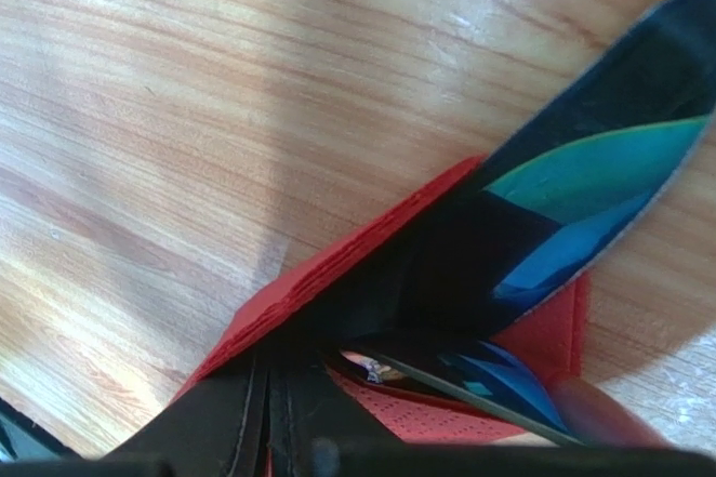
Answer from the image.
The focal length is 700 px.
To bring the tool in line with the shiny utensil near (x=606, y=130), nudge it right.
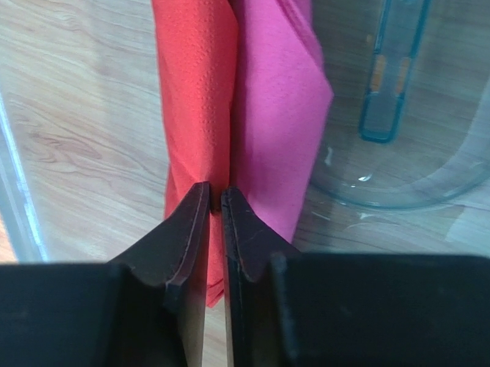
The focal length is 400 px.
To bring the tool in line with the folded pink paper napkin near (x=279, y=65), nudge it right.
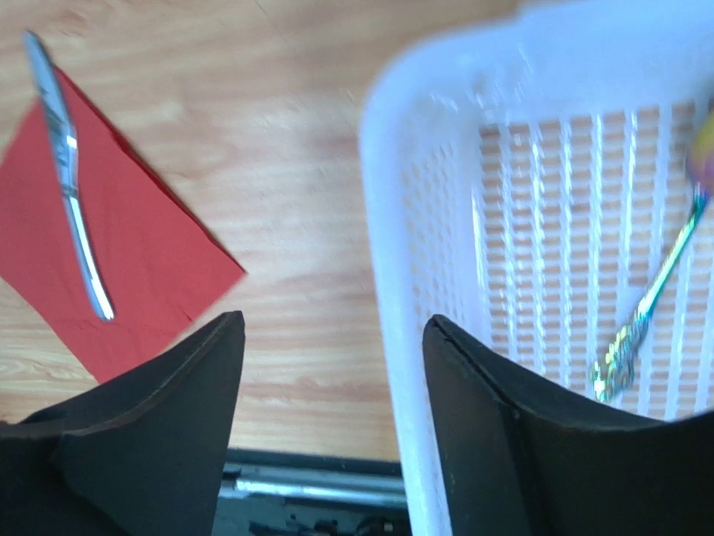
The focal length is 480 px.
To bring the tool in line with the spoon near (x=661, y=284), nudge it right.
